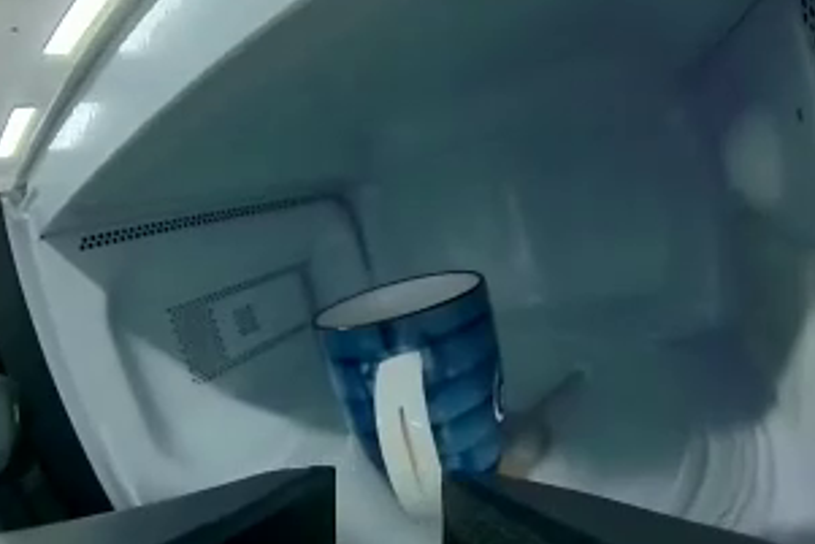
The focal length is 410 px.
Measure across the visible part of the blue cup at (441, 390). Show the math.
Real span ≈ 6.1 cm
Edge pixels: (350, 419), (500, 372)
Span in pixels = √((500 - 350)² + (419 - 372)²) = 157 px
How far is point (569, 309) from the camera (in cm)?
31.2
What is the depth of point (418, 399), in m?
0.135
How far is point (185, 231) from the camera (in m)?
0.236
